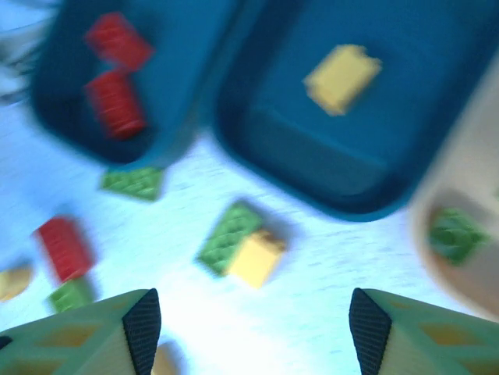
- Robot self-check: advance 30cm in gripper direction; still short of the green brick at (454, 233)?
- no
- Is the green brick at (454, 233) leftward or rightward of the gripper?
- right
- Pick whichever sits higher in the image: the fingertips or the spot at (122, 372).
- the fingertips
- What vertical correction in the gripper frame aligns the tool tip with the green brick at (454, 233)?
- down 4.9cm
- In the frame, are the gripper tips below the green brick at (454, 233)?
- yes
